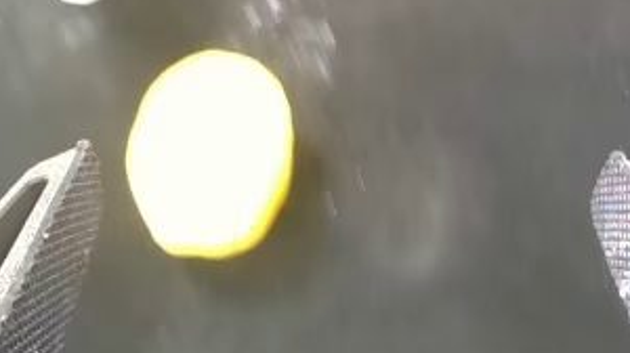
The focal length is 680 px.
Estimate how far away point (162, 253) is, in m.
0.30
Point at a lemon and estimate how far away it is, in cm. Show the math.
Location: (208, 158)
Endpoints: (210, 51), (210, 257)
Size in the image = 257 - 51 = 206 px
Real size: about 8.4 cm
Distance = focal length * real size / size in the image = 680 * 8.4 / 206 = 27.7 cm
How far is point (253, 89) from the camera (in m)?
0.28
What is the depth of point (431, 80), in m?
0.32
